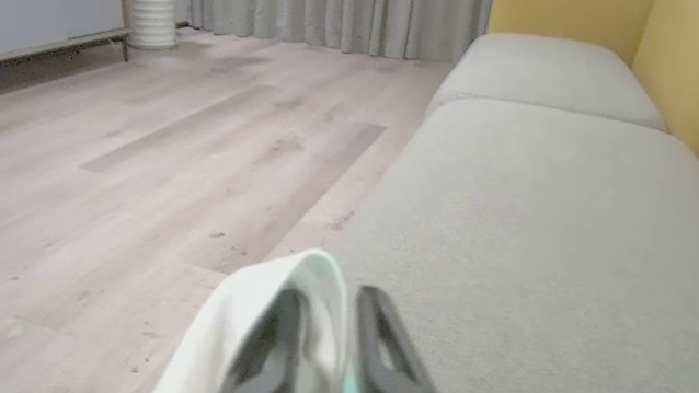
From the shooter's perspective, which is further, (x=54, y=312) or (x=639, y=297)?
(x=54, y=312)

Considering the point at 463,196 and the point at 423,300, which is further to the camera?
the point at 463,196

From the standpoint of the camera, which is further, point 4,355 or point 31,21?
point 31,21

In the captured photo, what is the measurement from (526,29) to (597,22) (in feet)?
0.890

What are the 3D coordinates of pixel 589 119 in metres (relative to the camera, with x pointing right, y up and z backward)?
(0.495, 0.155, -1.167)

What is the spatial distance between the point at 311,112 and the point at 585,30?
1.121 m

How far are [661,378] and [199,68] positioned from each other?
2.578m

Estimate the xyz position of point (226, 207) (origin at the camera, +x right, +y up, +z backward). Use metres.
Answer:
(-0.328, -0.030, -1.431)

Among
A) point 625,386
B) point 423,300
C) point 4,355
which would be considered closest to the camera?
point 625,386

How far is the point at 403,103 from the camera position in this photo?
2460 mm

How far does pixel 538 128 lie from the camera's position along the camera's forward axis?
1.061 m

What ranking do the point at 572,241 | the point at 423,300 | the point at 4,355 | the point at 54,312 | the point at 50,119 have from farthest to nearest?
1. the point at 50,119
2. the point at 54,312
3. the point at 4,355
4. the point at 572,241
5. the point at 423,300

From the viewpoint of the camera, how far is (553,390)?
1.407ft

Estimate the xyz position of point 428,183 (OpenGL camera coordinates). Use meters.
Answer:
(0.114, 0.017, -0.798)

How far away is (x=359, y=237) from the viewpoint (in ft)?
2.155

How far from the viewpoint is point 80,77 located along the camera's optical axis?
2.404 metres

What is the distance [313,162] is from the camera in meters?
1.756

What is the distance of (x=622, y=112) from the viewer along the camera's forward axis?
4.292 ft

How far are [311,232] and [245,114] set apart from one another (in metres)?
0.938

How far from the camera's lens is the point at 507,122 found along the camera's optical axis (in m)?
1.094

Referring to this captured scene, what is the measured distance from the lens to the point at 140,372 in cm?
86.0

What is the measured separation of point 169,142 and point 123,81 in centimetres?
78.6

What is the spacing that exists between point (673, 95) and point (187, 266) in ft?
4.273
